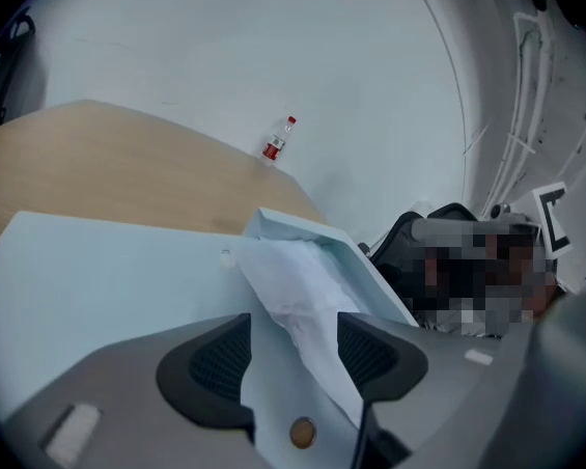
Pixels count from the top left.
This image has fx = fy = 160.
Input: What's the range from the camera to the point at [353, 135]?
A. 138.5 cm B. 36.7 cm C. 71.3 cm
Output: C.
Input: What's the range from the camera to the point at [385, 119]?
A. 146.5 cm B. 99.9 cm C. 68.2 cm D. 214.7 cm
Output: C.
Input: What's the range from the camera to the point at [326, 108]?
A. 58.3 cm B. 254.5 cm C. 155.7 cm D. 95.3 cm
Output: A.
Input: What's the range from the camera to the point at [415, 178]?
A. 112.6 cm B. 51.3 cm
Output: A.
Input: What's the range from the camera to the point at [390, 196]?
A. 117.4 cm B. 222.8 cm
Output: A.
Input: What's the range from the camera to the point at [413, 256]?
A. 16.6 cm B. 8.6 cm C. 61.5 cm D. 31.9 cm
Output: C.
